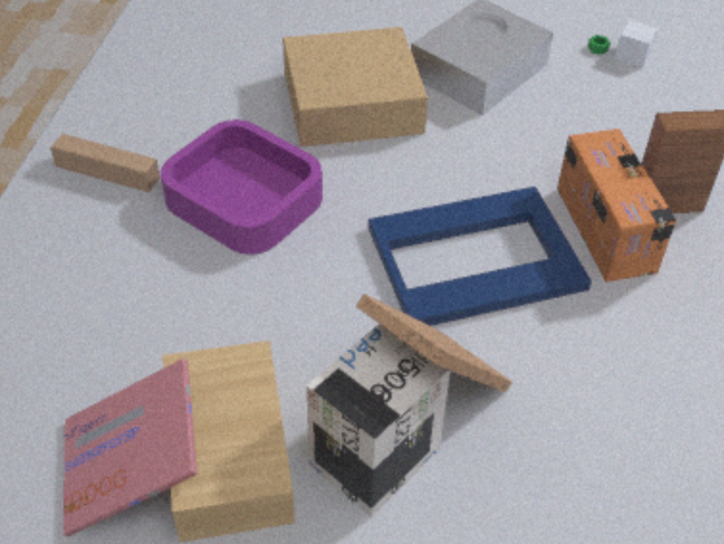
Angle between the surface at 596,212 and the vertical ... 0 deg
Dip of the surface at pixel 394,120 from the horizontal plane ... 90 deg
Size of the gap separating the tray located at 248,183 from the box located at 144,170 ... 0.01 meters
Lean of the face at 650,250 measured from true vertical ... 0 deg
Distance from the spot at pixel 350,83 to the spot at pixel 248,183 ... 0.11 meters
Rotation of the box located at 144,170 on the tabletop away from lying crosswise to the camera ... 20 deg
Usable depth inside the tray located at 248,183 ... 0.02 meters
